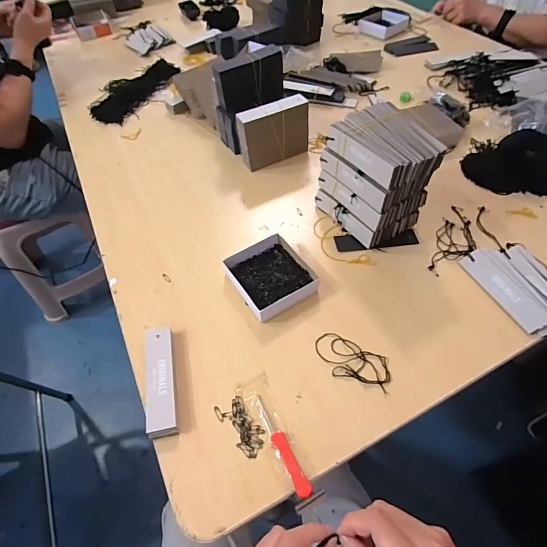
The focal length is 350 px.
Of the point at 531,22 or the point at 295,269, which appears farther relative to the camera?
the point at 531,22

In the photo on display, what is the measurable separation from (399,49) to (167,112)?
0.63 m

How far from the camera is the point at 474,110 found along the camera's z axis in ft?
2.47

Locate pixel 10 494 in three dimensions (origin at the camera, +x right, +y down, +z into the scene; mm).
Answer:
(-766, 644, 1018)

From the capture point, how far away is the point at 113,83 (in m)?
0.87

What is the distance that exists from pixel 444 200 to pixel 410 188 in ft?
0.52

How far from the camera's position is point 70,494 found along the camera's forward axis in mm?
979

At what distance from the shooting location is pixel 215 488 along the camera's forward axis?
0.36m

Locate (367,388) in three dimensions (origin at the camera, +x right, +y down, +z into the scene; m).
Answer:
(0.109, 0.133, 0.412)

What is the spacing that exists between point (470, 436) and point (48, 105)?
1.60 metres

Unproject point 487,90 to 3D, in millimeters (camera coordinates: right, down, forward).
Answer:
(466, -399, 774)

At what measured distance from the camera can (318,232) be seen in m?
0.56

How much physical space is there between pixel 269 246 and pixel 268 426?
0.25 m

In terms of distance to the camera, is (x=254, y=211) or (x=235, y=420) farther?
(x=254, y=211)

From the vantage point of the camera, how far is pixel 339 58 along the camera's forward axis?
0.82 metres

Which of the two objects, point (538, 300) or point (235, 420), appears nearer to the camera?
point (235, 420)

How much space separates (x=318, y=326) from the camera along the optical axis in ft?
1.51

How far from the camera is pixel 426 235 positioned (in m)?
0.55

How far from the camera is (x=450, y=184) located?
0.62 metres

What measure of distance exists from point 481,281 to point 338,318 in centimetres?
20.7

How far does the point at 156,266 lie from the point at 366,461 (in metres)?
0.91

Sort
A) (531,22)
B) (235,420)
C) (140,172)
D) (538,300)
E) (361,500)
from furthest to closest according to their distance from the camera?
(531,22)
(140,172)
(361,500)
(538,300)
(235,420)

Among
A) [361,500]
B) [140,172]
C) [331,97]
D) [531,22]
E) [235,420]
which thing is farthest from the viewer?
[531,22]
